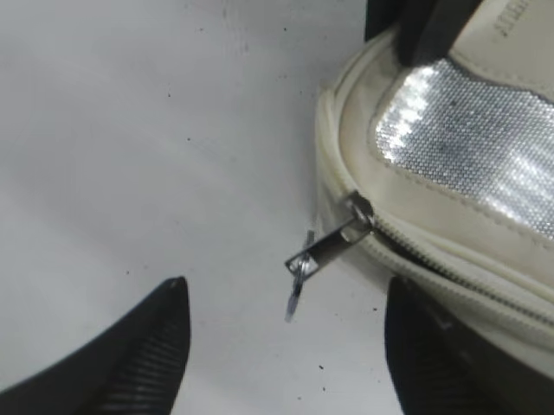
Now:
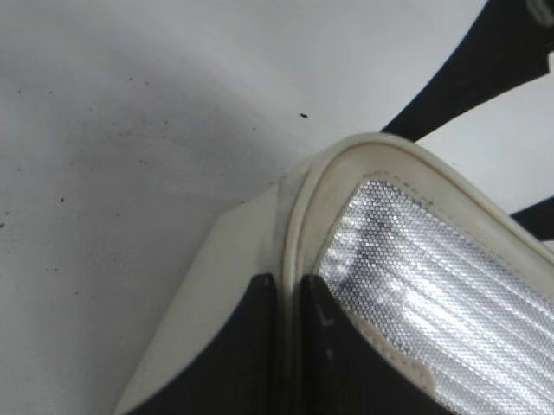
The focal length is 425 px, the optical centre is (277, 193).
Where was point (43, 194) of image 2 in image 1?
[277, 31]
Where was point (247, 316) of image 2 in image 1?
on the gripper
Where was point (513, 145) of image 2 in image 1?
out of view
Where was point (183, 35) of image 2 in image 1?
out of view
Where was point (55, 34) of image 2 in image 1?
out of view
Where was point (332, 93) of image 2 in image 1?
out of view
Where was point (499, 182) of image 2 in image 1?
out of view
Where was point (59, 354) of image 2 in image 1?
[295, 147]
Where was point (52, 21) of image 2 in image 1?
out of view
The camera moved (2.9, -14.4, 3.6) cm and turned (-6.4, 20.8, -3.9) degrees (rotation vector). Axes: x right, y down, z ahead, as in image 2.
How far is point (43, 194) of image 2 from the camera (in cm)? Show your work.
Same point in image 1: (277, 31)
Lens distortion: small
Without the rotation = (277, 31) rotated by (6.4, -20.8, 3.9) degrees = (126, -45)
Disparity in y = -45 - 194 = -239 px
Pixels from centre = -45 - 193 = -238 px
Depth = (focal length * move down - pixels from centre * move ahead) / disparity = (425 * (-14.4) - (-238) * 3.6) / (-239) = (-6120 - (-856.8)) / (-239) = -5263.2 / (-239) = 22.0 cm
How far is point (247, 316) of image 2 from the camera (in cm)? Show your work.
Same point in image 1: it moves with the camera, so can't triangulate
Depth by eye ~ 9.3 cm
